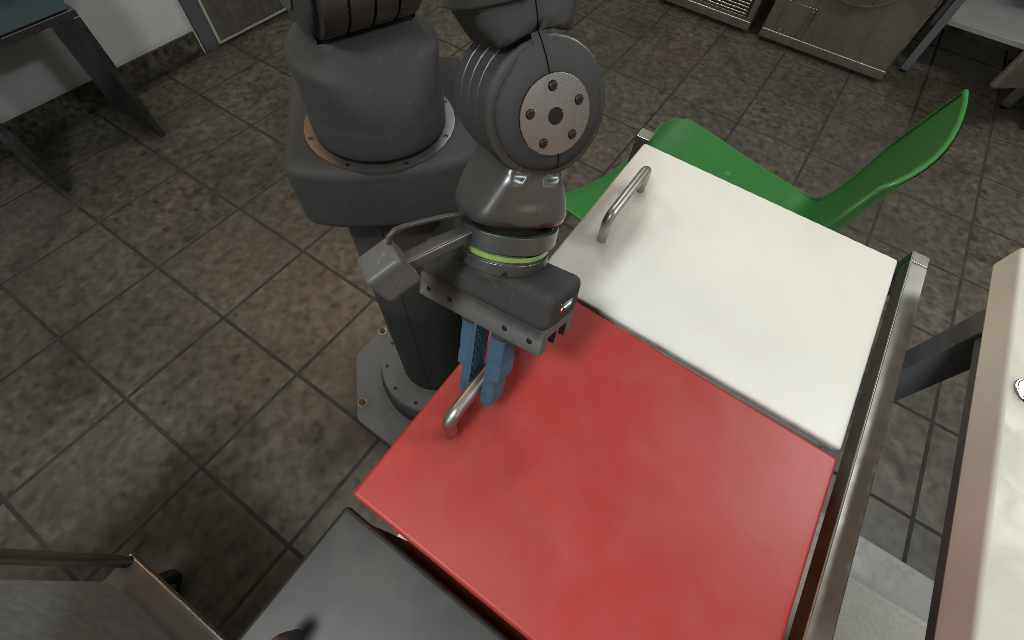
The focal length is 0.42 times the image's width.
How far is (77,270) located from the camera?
139.6cm

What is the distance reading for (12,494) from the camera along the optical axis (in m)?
1.080

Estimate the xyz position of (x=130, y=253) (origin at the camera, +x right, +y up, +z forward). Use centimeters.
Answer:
(-121.7, 21.2, 143.7)

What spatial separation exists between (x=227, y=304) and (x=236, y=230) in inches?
11.57

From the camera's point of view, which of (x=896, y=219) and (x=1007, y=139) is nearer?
(x=896, y=219)

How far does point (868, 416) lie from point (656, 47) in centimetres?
226.8

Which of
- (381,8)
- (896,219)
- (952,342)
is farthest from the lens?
(896,219)

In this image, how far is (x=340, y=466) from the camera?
1.148 metres

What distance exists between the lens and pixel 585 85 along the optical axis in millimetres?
236

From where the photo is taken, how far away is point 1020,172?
1.845 m

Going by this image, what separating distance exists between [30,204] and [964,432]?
2362mm

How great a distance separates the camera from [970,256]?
1.605 m

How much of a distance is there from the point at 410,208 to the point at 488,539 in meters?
0.373

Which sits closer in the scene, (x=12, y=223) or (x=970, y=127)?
(x=12, y=223)

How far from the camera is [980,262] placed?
159.3 cm

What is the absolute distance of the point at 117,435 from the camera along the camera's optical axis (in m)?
1.158

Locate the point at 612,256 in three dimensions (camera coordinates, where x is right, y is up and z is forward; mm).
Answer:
(114, 72, 512)

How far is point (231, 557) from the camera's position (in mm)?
1037

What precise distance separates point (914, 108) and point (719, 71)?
2.867 ft

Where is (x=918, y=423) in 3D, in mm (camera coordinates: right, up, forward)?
(1156, -294, 1282)

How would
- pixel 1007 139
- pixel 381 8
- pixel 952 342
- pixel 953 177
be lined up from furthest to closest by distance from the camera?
pixel 1007 139 > pixel 953 177 > pixel 952 342 > pixel 381 8

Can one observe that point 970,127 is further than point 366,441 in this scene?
Yes

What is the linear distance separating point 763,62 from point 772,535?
97.43 inches
